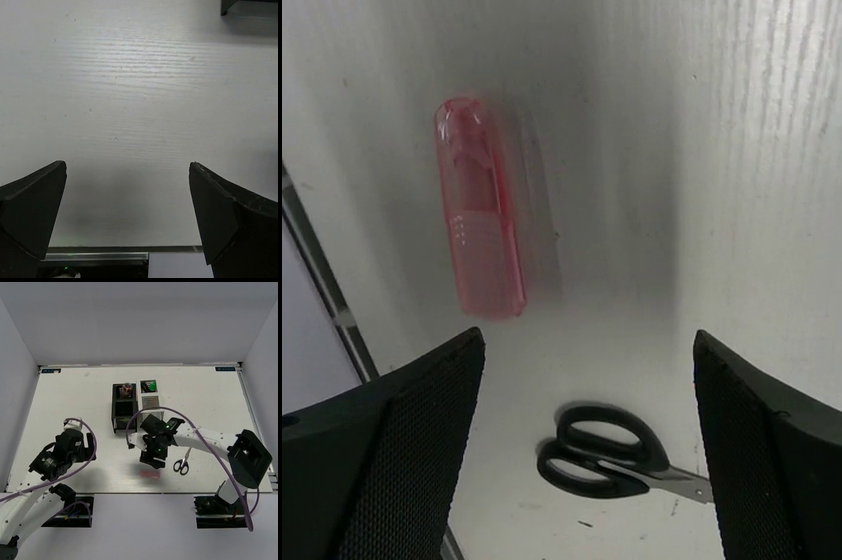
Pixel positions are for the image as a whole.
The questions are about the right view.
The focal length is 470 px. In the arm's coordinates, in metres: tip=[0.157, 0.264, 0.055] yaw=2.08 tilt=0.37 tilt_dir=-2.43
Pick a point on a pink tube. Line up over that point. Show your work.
Pink tube: pixel (480, 208)
Going straight down, the gripper lands at: (600, 272)
Gap right in the picture ≈ -0.042 m
Gap up in the picture ≈ 0.029 m
Picture right, in the arm's axes = (cos(yaw), sin(yaw)) = (cos(2.08), sin(2.08)) = (-0.487, 0.873)
Picture up, in the arm's axes = (-sin(yaw), cos(yaw)) = (-0.873, -0.487)
Move = gap right · picture right + gap up · picture up = -0.042 · (-0.487, 0.873) + 0.029 · (-0.873, -0.487) = (-0.005, -0.051) m
Goal = tip + move = (0.157, 0.264) + (-0.005, -0.051) = (0.152, 0.213) m
Distance to move = √((-0.005)² + (-0.051)²) = 0.051 m
Lined up to begin with (within 0.02 m)? 0.051 ≥ 0.02, so no
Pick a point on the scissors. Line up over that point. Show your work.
Scissors: pixel (604, 453)
Going straight down, the gripper lands at: (600, 272)
Gap right in the picture ≈ 0.003 m
Gap up in the picture ≈ -0.102 m
Picture right, in the arm's axes = (cos(yaw), sin(yaw)) = (cos(2.08), sin(2.08)) = (-0.487, 0.873)
Picture up, in the arm's axes = (-sin(yaw), cos(yaw)) = (-0.873, -0.487)
Move = gap right · picture right + gap up · picture up = 0.003 · (-0.487, 0.873) + (-0.102) · (-0.873, -0.487) = (0.088, 0.052) m
Goal = tip + move = (0.157, 0.264) + (0.088, 0.052) = (0.245, 0.316) m
Distance to move = √(0.088² + 0.052²) = 0.102 m
Lined up to begin with (within 0.02 m)? 0.102 ≥ 0.02, so no
